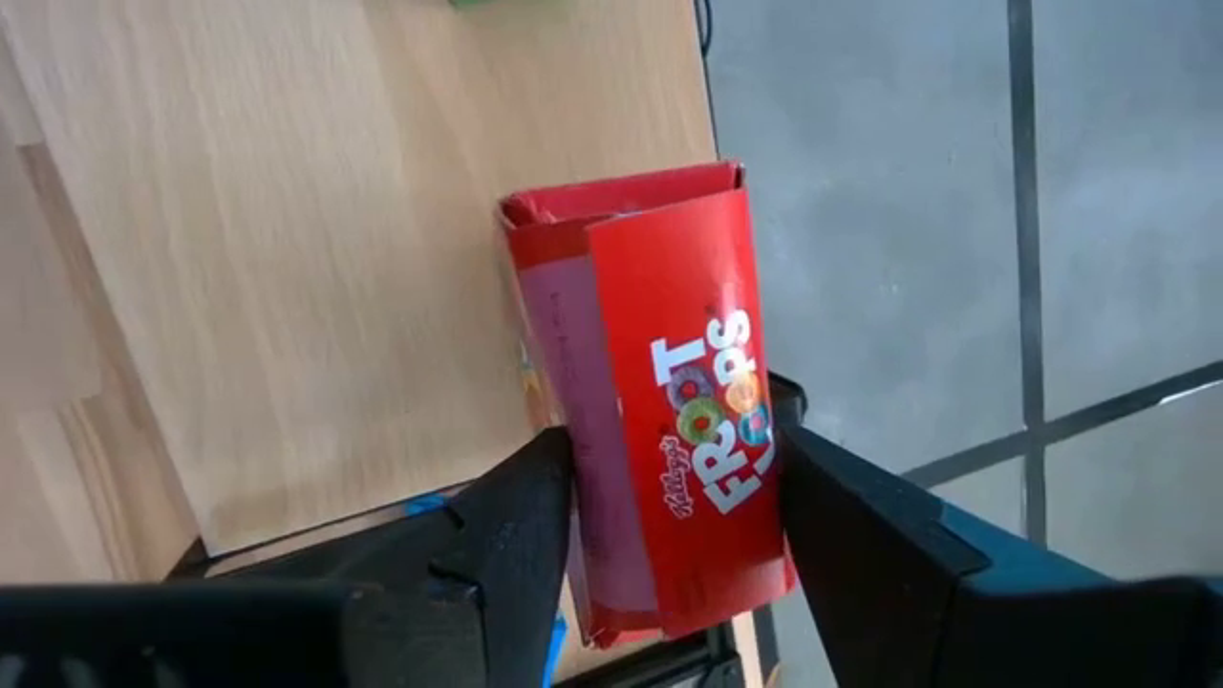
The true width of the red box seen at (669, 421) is 3.2 cm.
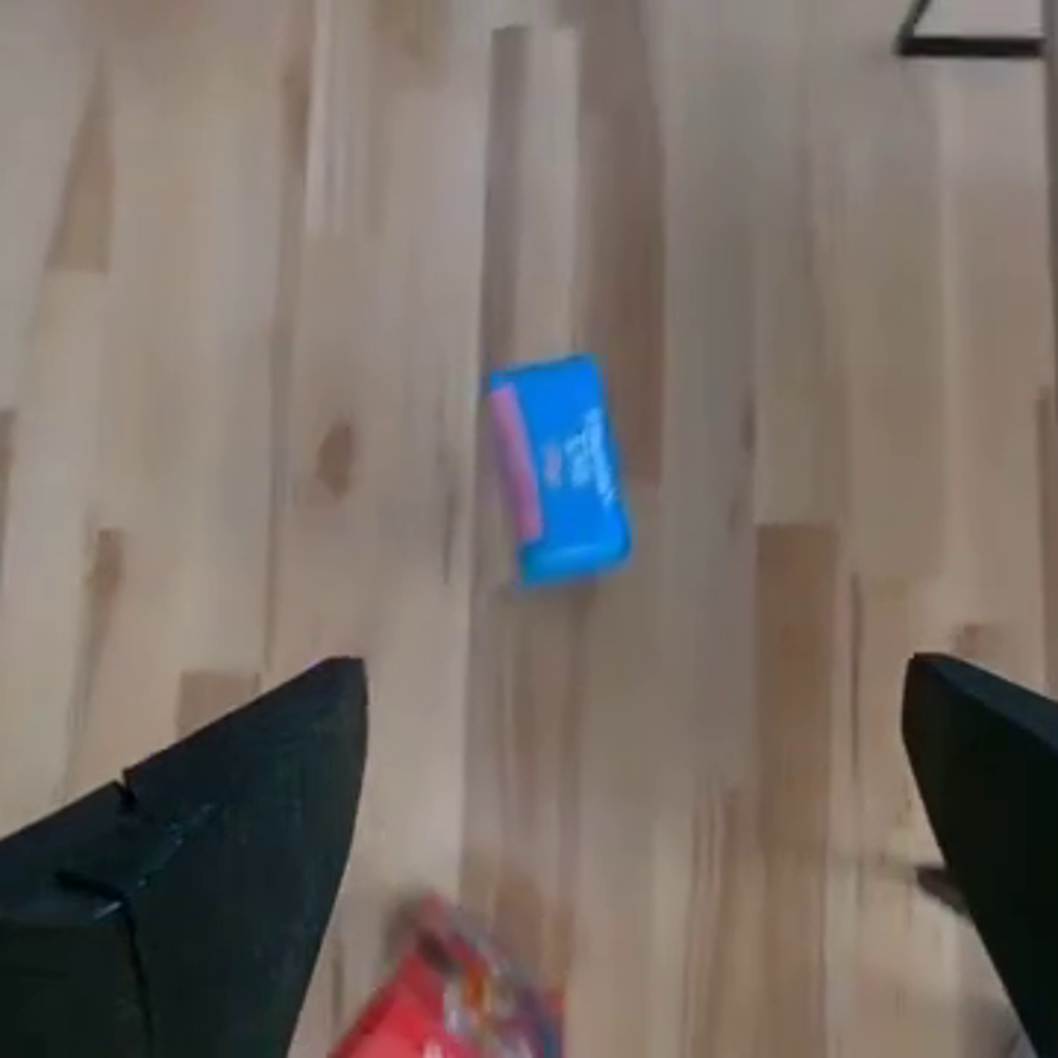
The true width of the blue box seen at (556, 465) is 4.1 cm.
